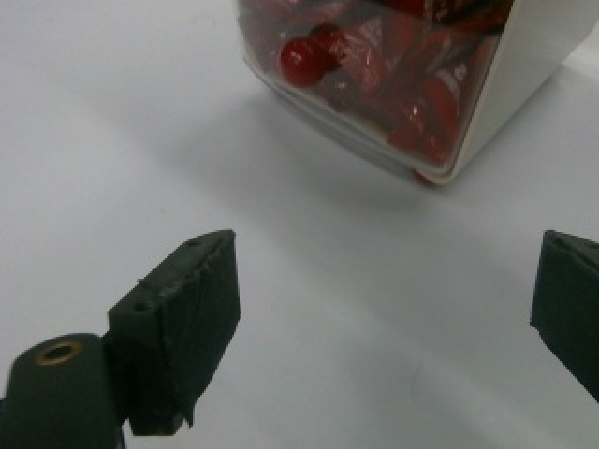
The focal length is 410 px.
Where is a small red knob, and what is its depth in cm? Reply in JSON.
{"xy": [302, 62], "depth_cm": 14.1}
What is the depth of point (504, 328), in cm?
15.0
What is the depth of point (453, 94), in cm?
13.5
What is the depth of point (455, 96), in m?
0.14
